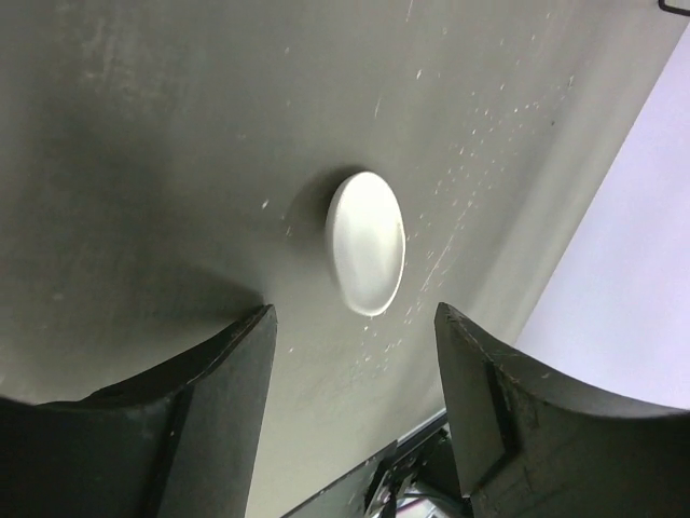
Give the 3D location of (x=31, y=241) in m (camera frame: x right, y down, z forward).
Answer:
(-0.066, -0.004, 0.086)

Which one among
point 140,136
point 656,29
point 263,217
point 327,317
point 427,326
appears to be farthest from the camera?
point 656,29

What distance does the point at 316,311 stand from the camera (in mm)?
179

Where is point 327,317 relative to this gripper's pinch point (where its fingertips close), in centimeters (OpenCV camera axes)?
(-1.1, 0.7, 3.9)

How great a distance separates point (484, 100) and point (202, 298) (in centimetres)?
16.3

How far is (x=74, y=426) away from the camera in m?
0.05

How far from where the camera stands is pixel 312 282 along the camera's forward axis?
0.547 feet

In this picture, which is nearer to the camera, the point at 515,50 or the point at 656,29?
the point at 515,50

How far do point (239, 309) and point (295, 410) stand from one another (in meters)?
0.09

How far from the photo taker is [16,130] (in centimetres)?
7.6

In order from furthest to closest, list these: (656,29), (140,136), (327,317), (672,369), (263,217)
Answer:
(672,369) → (656,29) → (327,317) → (263,217) → (140,136)

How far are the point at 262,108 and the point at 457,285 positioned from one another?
8.75 inches

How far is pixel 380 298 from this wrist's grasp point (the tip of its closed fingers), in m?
0.02

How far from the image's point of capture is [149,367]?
0.407 ft

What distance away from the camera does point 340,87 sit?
0.13m

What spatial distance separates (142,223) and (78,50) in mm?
39

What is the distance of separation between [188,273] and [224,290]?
0.02m

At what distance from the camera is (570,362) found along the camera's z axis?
631 millimetres

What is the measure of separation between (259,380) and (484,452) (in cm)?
6.5

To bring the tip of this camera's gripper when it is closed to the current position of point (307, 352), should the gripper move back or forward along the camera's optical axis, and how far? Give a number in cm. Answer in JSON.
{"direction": "forward", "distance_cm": 4.0}

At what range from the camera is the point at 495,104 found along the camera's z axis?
21.7cm

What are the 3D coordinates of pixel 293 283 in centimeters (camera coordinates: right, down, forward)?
(-2.1, 0.9, 15.9)

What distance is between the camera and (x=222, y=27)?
0.313 feet

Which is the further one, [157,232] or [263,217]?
[263,217]

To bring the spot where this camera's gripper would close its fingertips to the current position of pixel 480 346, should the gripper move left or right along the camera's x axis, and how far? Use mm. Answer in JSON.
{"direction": "right", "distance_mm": 30}

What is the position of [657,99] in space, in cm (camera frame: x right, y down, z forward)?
(41.7, -21.7, 56.6)

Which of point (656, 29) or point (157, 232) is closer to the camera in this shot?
point (157, 232)
